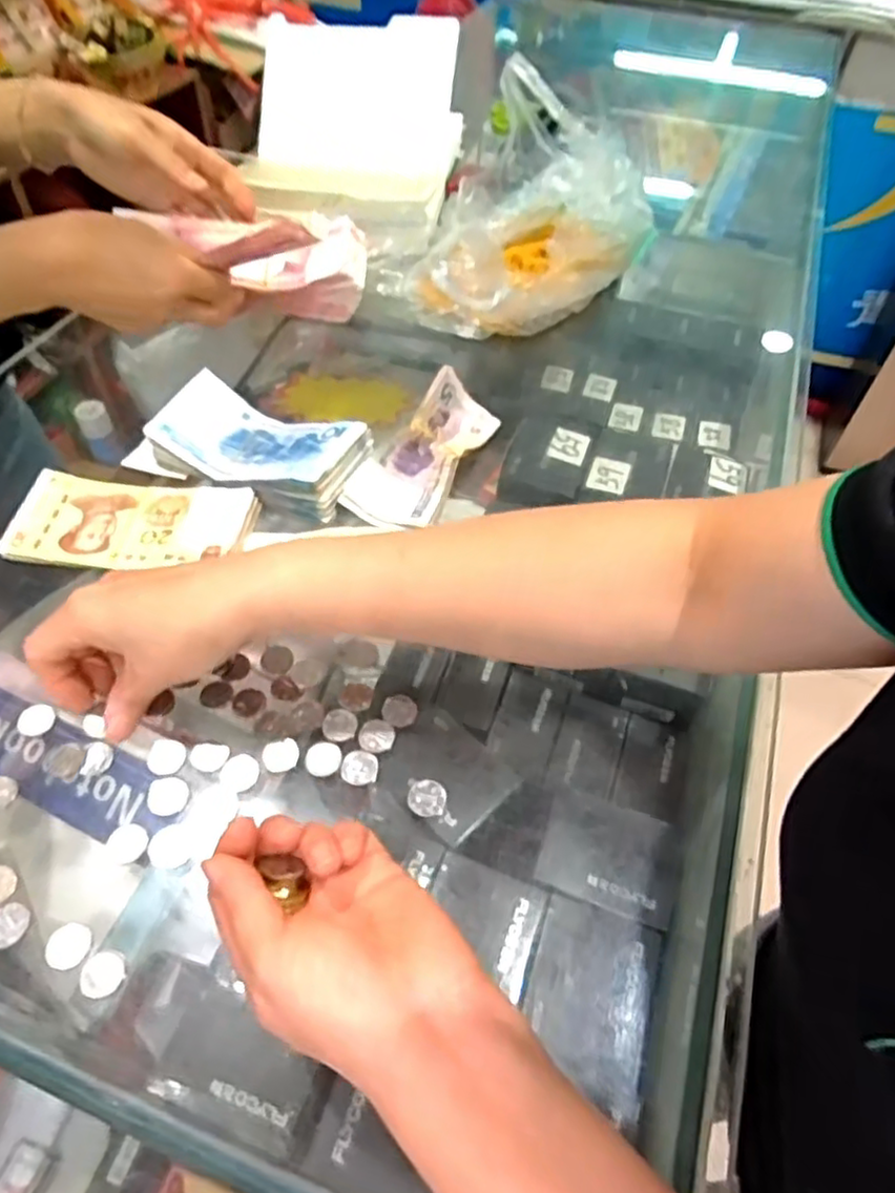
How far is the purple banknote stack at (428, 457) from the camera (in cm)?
49.1
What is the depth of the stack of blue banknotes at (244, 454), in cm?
48.8
